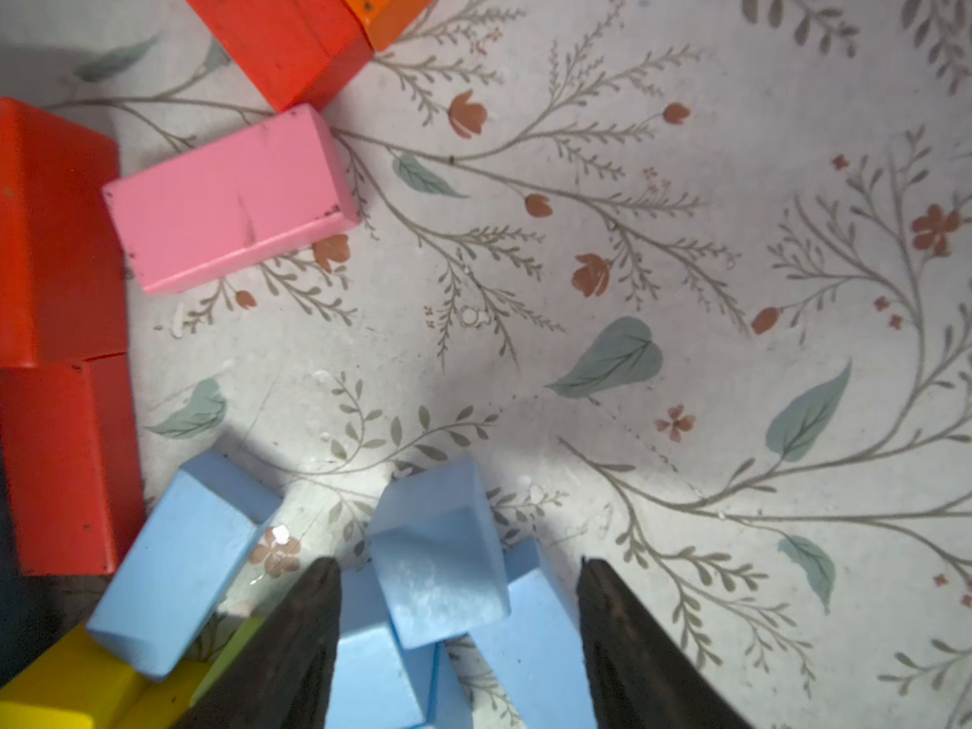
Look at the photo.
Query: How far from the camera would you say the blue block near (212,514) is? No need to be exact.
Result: around 123 millimetres
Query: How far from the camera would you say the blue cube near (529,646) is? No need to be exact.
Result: around 123 millimetres
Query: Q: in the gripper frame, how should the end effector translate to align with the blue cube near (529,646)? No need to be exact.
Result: 20 millimetres to the right and 41 millimetres down
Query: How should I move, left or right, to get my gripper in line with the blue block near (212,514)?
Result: left
